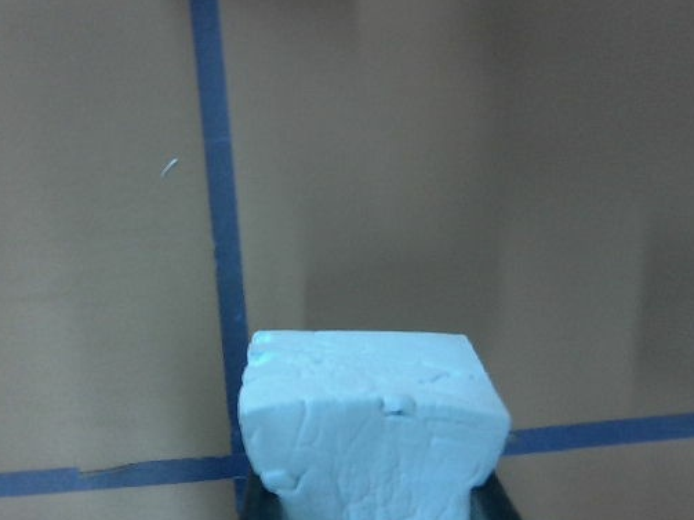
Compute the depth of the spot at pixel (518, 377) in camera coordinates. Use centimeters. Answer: 24.1
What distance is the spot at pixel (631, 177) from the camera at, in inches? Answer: 9.2
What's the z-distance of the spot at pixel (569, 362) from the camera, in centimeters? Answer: 24.1
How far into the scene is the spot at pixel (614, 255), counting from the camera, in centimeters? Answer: 23.6
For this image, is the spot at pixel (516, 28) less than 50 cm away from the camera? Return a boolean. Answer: True
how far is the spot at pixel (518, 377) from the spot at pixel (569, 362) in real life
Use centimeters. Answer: 2.0
